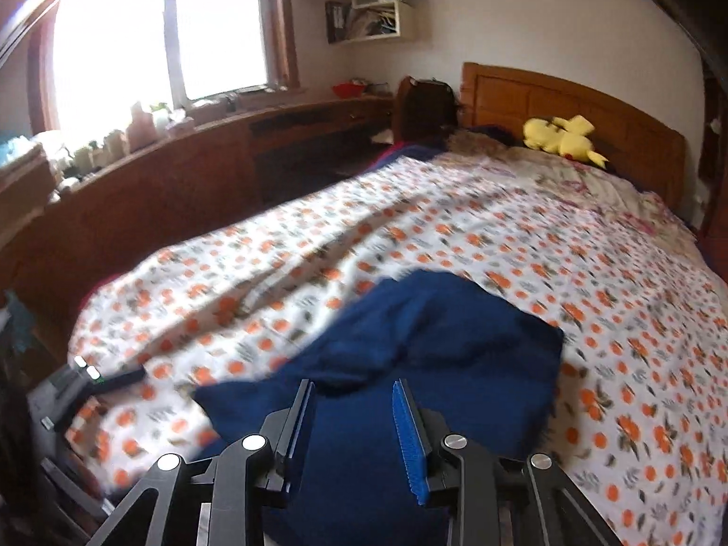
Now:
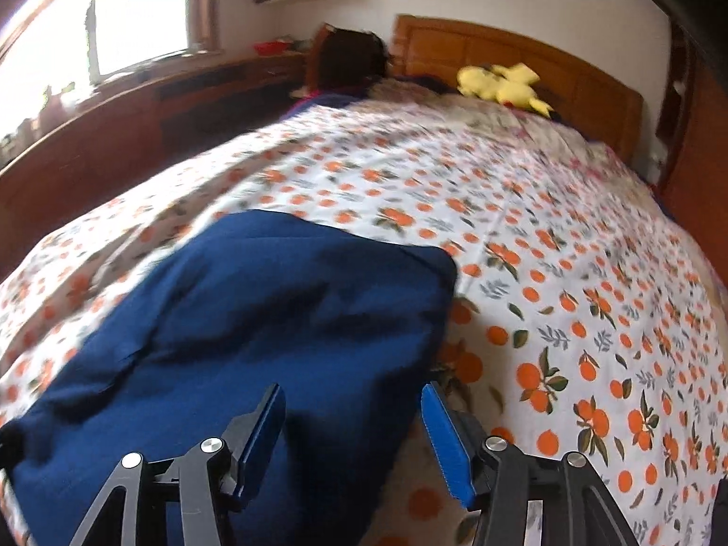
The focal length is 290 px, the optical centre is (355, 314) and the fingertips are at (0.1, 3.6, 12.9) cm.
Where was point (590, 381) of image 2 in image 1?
[628, 403]
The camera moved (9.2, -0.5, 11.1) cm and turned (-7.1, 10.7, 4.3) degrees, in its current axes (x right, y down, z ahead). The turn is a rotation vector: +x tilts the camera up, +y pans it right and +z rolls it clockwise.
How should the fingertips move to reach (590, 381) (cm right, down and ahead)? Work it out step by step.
Match in image 1: (628, 403)
Lens distortion: too large to triangulate
Depth by eye ≈ 19.4 cm
Right of the camera ≈ 21.3 cm
Down from the camera ≈ 6.1 cm
From the fingertips = (right, down, depth) - fingertips = (21.3, 6.1, 19.4) - (0.1, 3.6, 12.9) = (21.2, 2.5, 6.5) cm
Would the fingertips close on that exact spot? no
